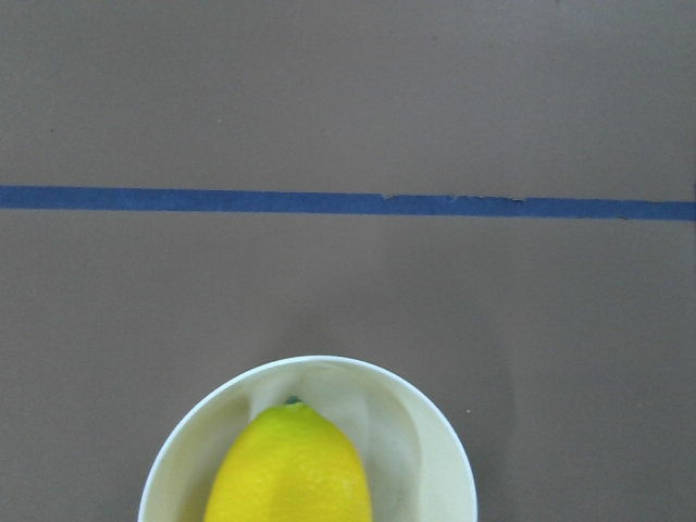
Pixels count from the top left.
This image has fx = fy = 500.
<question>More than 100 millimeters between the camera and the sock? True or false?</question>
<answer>I'd need a view that shows the sock, and this one doesn't.</answer>
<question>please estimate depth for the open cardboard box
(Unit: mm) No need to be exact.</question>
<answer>I don't see the open cardboard box anywhere in the frame.</answer>
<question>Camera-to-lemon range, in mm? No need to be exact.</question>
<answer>161 millimeters</answer>
